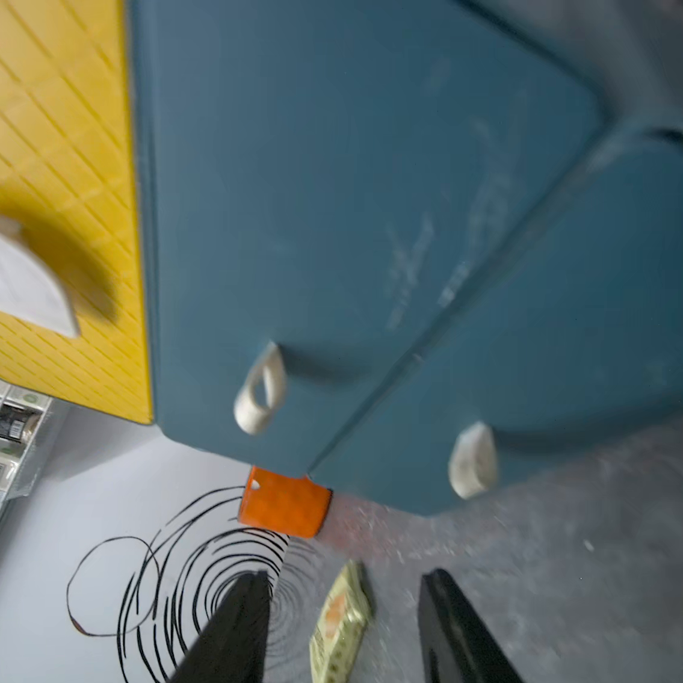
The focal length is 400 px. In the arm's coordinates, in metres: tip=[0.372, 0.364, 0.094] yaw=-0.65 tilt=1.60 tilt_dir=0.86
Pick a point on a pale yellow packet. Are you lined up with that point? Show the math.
Pale yellow packet: at (343, 618)
Spot straight below the gripper: (617, 674)
Gap right in the picture ≈ -0.151 m
Gap up in the picture ≈ 0.113 m
Picture right, in the arm's axes = (cos(yaw), sin(yaw)) = (cos(-0.65), sin(-0.65)) = (0.796, -0.605)
Picture up, in the arm's axes = (-sin(yaw), cos(yaw)) = (0.605, 0.796)
Move = gap right × picture right + gap up × picture up = -0.151 × (0.796, -0.605) + 0.113 × (0.605, 0.796) = (-0.052, 0.181) m
Goal = tip + move = (0.372, 0.364) + (-0.052, 0.181) = (0.320, 0.545) m
Length of the move = √((-0.052)² + 0.181²) = 0.188 m
Lined up (within 0.02 m)? 0.188 ≥ 0.02, so no
